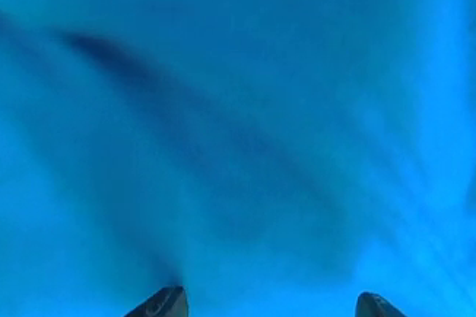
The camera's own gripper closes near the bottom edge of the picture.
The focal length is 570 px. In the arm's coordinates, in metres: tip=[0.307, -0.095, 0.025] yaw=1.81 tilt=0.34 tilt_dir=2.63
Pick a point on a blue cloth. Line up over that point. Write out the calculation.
Blue cloth: at (283, 95)
Going straight down, the gripper lands at: (259, 272)
Error right in the image ~ 0.006 m
Error up in the image ~ 0.051 m
Image right, in the arm's axes = (cos(yaw), sin(yaw)) = (cos(1.81), sin(1.81)) = (-0.237, 0.972)
Image up, in the arm's axes = (-sin(yaw), cos(yaw)) = (-0.972, -0.237)
Move = error right * image right + error up * image up = 0.006 * (-0.237, 0.972) + 0.051 * (-0.972, -0.237) = (-0.051, -0.006) m
New position = tip + move = (0.307, -0.095) + (-0.051, -0.006) = (0.256, -0.101) m
Distance to move = sqrt((-0.051)**2 + (-0.006)**2) = 0.051 m
Already lined up (within 0.02 m)? 0.051 >= 0.02, so no
